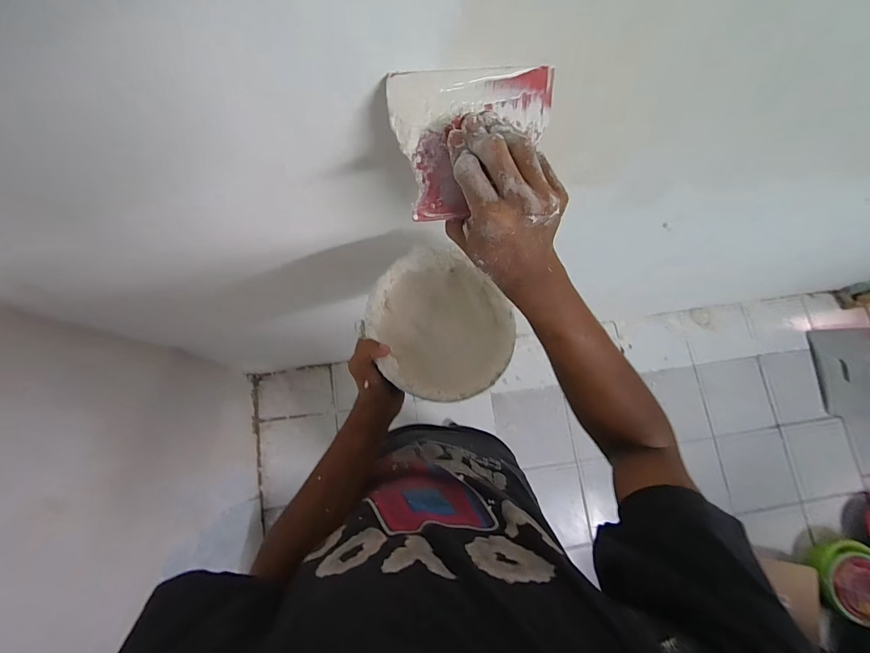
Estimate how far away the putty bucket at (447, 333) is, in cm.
47.9
